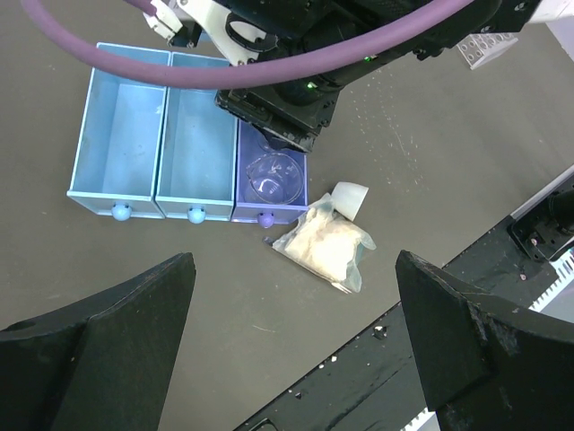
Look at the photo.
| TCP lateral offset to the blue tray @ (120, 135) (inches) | left: 8.0 |
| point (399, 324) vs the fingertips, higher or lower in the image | lower |
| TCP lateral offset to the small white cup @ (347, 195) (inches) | right: 2.5 |
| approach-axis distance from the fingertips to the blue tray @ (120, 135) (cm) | 25.1 |
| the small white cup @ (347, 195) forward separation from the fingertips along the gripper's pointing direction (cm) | 21.1 |
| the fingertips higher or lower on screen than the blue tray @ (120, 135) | lower |
